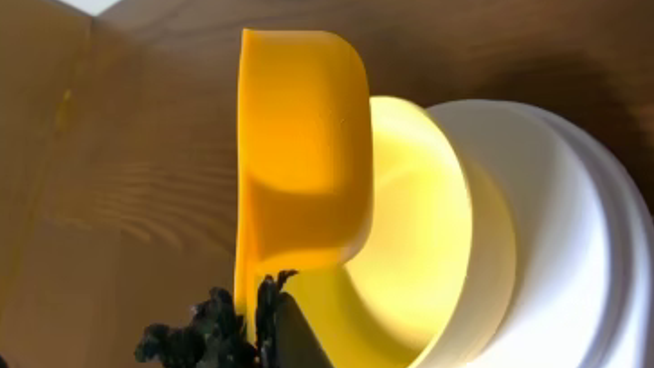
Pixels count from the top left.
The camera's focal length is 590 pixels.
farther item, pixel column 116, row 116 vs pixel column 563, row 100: pixel column 116, row 116
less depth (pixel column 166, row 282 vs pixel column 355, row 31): pixel column 355, row 31
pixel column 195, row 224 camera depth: 49.2 centimetres
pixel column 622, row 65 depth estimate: 26.8 centimetres
